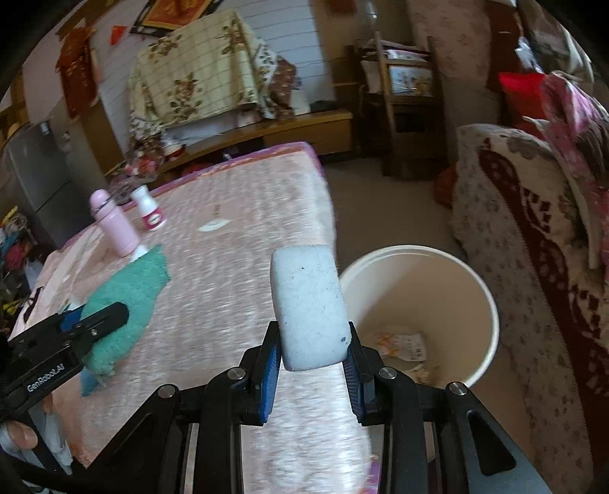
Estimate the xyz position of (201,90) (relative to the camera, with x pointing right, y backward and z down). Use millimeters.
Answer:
(-689, -1092, -1178)

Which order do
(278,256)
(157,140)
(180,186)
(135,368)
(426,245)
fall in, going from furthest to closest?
(157,140) → (426,245) → (180,186) → (135,368) → (278,256)

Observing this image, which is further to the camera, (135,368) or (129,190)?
(129,190)

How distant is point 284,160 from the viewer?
22.47 inches

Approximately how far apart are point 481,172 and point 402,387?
0.73m

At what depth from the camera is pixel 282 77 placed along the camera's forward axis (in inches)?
42.84

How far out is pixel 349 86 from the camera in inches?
48.51

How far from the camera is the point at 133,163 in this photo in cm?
123.9

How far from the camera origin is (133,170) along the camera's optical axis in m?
1.25

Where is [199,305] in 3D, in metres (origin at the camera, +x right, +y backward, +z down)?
(-0.137, -0.277, 0.046)

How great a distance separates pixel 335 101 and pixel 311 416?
1.75 metres

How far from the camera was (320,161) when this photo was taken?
155.7 cm

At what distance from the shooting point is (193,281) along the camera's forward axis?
313 millimetres

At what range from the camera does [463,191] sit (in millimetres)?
665

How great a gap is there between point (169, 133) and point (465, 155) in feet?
5.85

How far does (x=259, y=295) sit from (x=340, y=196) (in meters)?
1.09

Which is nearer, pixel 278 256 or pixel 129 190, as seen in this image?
pixel 278 256

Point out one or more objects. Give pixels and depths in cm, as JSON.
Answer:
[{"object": "white sponge", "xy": [310, 308], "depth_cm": 10.2}, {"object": "white bin", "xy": [483, 304], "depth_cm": 29.1}]
